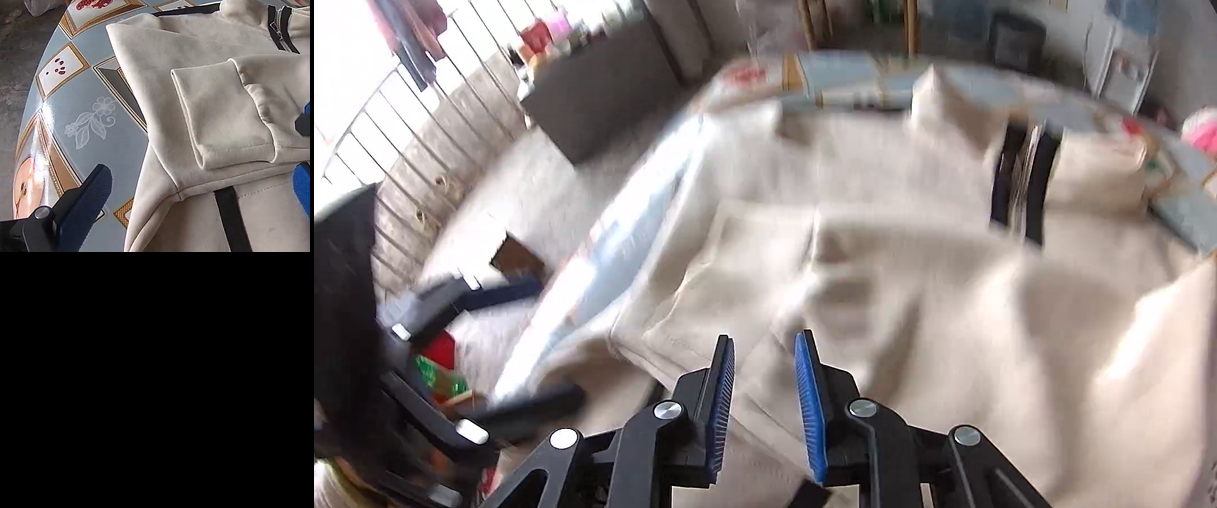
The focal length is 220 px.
The cream zip-neck sweatshirt located at <201, 236> is how far from the camera? -> Estimated at 15.6 centimetres.
If I'm looking through this camera, how far away is point <241, 117>? -> 18.5 centimetres.
How far off is point <175, 198> from whoever took this picture? -> It's roughly 16.3 centimetres from the lens.
I'm wondering how far the cream zip-neck sweatshirt located at <201, 236> is from the patterned table located at <66, 76>. -> They're about 21.0 centimetres apart.
camera to the patterned table located at <66, 76> distance pls -> 23.8 centimetres, roughly.
Measure the straight-line distance from point <233, 164> to point <70, 154>. -> Estimated: 13.9 centimetres.
